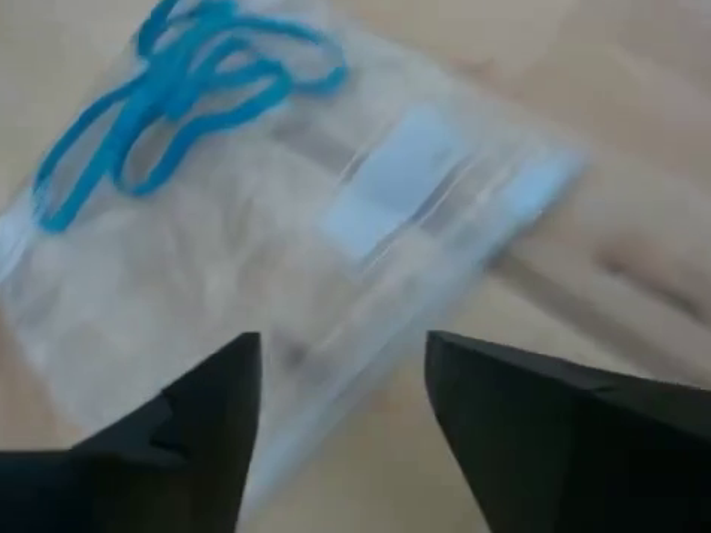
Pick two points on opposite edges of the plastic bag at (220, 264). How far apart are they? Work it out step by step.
Physical span ~ 16.9 cm
Edge pixels: (68, 416), (428, 60)
Span in the image = sqrt((428 - 68)**2 + (416 - 60)**2) = 506 px
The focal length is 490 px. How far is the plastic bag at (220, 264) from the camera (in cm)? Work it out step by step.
Depth = focal length * physical span / span in the image = 490 * 16.9 / 506 = 16.4 cm
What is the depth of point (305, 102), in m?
0.161
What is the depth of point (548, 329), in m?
0.121
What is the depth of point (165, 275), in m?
0.167
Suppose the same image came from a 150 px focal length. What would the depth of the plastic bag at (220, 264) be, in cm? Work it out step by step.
Depth = focal length * physical span / span in the image = 150 * 16.9 / 506 = 5.0 cm
